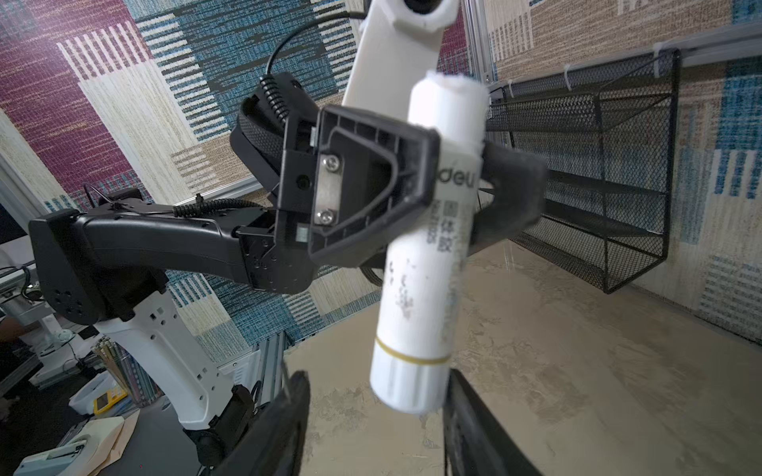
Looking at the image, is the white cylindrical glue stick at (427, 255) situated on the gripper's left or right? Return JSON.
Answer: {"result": "right"}
